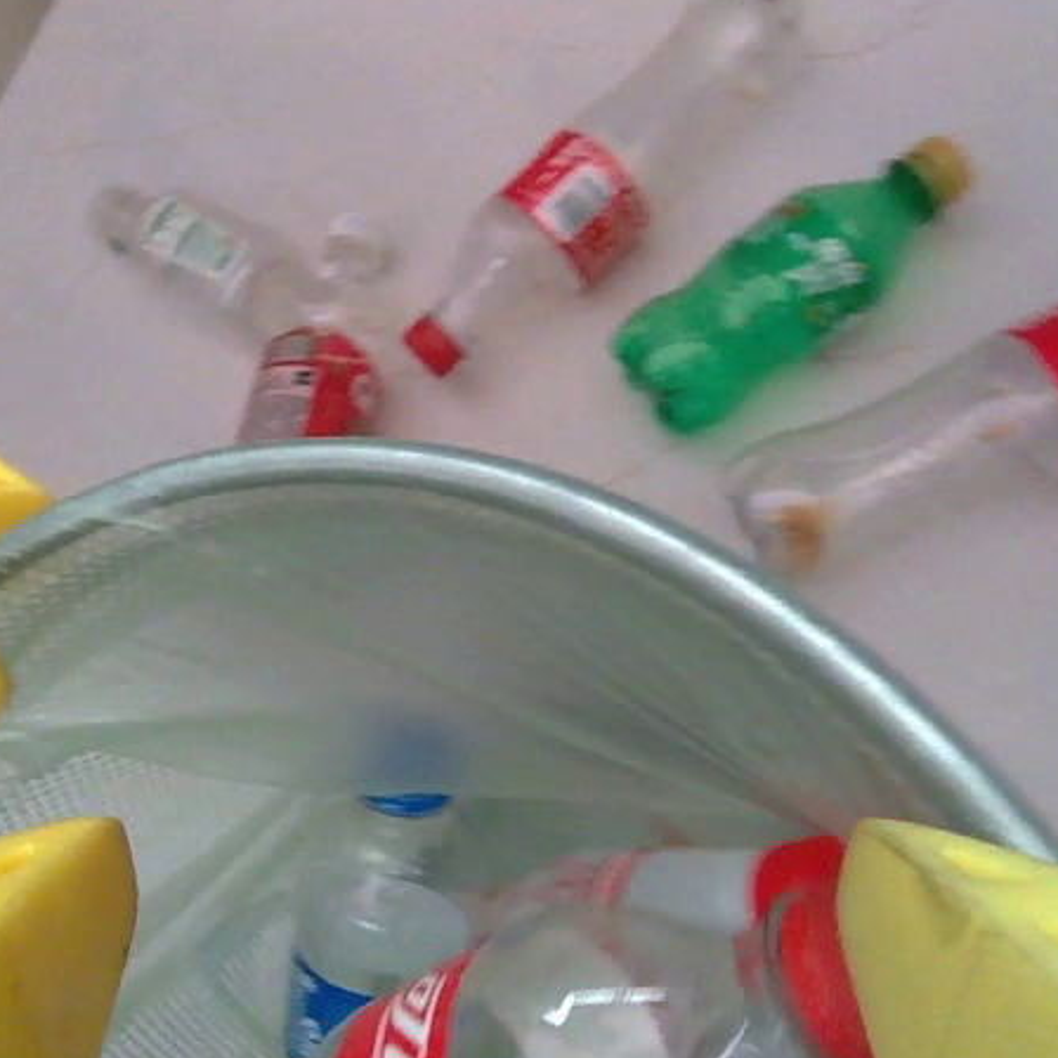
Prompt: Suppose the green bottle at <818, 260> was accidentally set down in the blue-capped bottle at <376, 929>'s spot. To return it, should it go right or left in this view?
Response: right

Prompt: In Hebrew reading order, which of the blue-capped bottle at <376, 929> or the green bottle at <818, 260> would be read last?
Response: the blue-capped bottle

